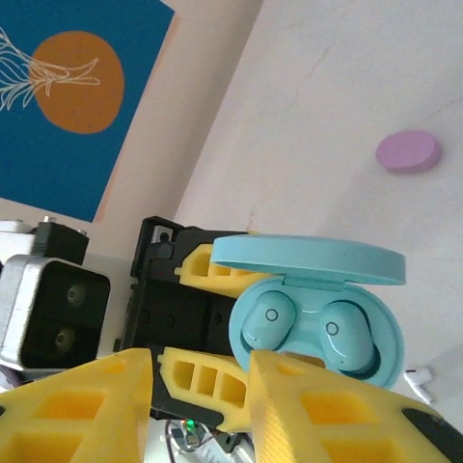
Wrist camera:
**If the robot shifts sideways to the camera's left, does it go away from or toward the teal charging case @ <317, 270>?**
away from

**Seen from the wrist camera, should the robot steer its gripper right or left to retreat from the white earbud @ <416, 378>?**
left

